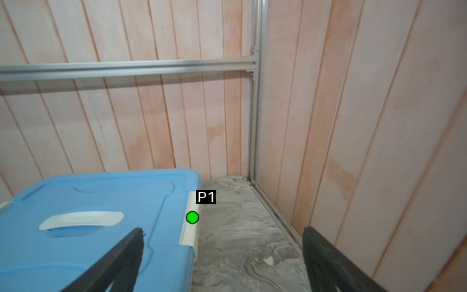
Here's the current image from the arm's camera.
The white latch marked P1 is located 16 cm from the end effector's fingertips.
